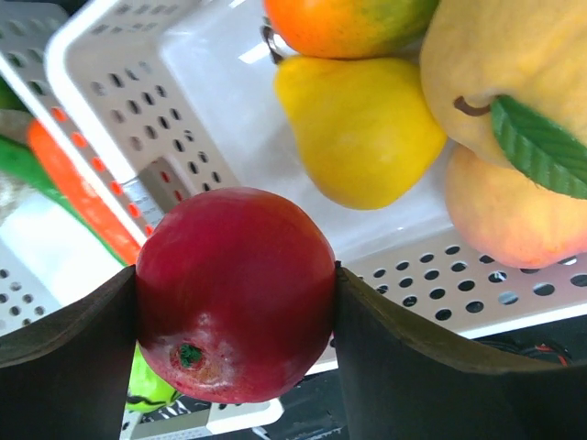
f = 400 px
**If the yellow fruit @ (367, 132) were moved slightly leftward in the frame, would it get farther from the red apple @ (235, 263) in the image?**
no

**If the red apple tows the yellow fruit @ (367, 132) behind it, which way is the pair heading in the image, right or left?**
left

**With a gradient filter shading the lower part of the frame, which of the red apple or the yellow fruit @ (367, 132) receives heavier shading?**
the red apple

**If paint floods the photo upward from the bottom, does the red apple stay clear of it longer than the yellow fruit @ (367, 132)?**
no

